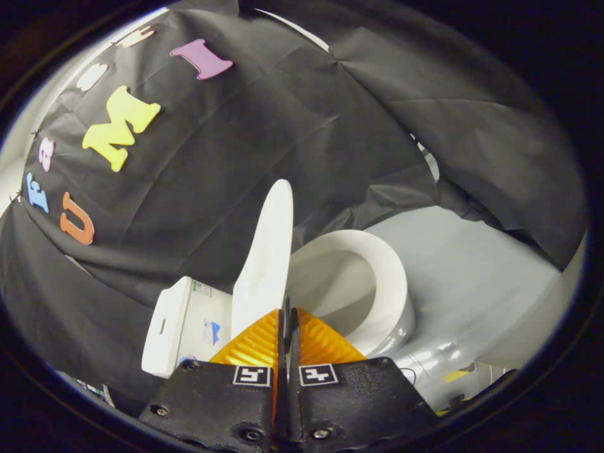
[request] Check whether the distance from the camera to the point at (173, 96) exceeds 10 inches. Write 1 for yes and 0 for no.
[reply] 1
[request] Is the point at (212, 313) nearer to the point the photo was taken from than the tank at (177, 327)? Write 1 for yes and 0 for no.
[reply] 0
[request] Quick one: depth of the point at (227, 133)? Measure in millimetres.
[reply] Roughly 733 millimetres.
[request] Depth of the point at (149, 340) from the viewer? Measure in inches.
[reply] Depth: 14.3 inches.
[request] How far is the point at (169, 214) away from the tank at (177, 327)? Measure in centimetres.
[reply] Straight line: 71.2 centimetres.
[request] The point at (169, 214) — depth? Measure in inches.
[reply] 33.9 inches, roughly.
